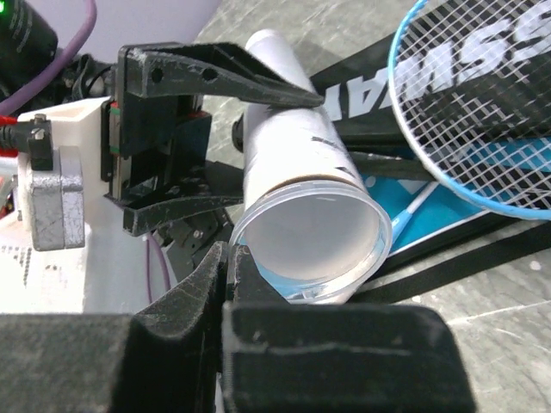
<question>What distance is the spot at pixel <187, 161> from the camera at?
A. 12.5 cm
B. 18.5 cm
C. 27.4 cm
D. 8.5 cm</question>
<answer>C.</answer>
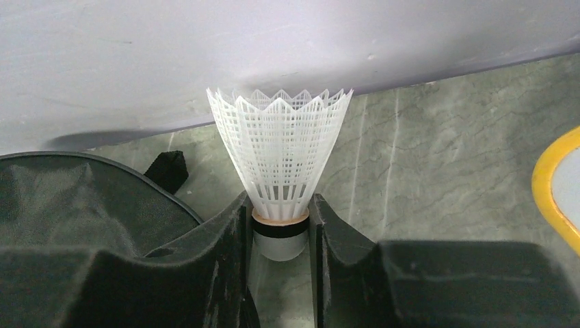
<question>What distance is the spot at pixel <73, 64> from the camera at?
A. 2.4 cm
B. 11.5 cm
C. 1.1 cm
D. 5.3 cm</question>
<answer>B.</answer>
